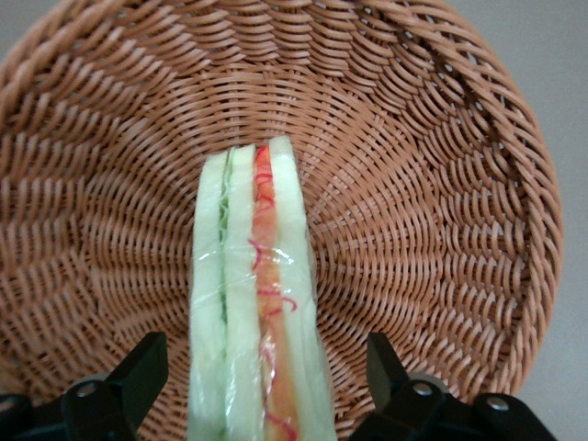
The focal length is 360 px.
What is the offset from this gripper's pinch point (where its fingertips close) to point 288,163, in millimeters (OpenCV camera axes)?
(8, -81, 1)

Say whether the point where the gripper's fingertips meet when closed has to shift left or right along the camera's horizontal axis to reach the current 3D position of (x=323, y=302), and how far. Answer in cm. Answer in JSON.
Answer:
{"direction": "right", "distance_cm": 2.9}

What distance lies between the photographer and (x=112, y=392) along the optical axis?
0.109 m

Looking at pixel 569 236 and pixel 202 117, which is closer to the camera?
pixel 202 117

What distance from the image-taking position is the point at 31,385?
19.0cm

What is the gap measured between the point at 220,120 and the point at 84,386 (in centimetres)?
14.5

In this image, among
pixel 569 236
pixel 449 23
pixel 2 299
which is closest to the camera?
pixel 449 23

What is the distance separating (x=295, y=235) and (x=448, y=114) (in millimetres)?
102

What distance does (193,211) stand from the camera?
21.0 centimetres

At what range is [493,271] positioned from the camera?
19.4 centimetres

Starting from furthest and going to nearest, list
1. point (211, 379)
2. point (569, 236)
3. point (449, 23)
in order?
point (569, 236) > point (449, 23) > point (211, 379)

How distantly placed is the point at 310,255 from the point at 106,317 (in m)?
0.150

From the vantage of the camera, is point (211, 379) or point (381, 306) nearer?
point (211, 379)

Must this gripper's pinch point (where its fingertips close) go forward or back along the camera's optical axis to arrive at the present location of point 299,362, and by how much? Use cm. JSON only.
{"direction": "back", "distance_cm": 3.3}

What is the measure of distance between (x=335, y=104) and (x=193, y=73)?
7.9 centimetres

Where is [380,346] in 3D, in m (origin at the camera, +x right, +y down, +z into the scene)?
(0.032, 0.045, 0.133)

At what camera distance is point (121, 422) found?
8.7 cm

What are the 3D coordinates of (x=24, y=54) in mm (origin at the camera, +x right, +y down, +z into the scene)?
(-117, -73, 153)

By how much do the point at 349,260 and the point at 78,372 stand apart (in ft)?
0.568

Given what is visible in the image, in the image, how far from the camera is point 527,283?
0.177 meters

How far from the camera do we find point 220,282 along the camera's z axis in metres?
0.139

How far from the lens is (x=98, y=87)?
0.176 m

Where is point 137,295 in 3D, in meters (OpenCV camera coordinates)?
(-0.098, 0.043, 0.219)

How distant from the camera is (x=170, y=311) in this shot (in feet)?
0.724

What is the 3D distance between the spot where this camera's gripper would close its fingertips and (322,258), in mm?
67

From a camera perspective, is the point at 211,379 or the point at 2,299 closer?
the point at 211,379

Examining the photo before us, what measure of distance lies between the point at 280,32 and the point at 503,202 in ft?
0.459
